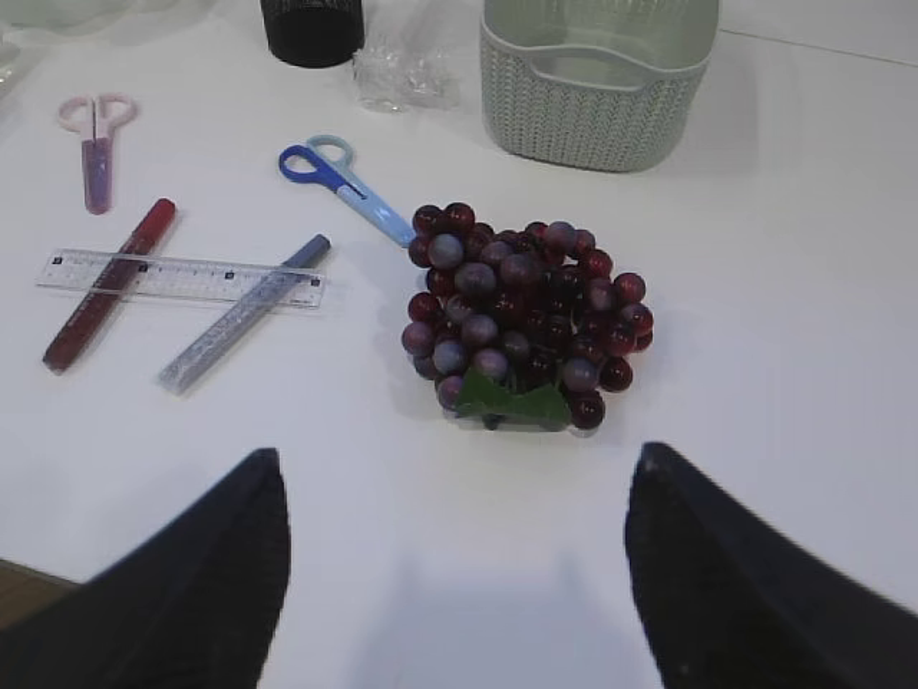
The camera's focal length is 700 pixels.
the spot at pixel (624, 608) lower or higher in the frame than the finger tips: lower
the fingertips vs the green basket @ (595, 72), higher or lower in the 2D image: lower
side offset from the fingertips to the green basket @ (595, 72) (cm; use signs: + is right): 9.8
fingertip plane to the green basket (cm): 37.6
